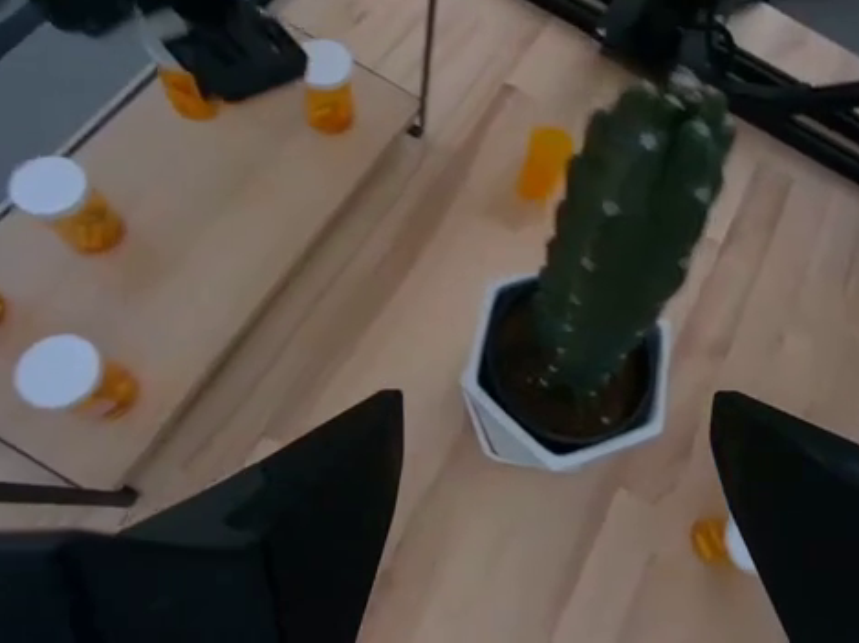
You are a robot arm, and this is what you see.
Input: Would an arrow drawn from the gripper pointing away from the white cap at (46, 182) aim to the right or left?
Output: right
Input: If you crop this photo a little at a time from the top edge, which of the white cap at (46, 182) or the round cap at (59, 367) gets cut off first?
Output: the white cap
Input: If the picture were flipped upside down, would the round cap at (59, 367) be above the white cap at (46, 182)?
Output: yes
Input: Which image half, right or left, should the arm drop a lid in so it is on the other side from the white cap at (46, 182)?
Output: right
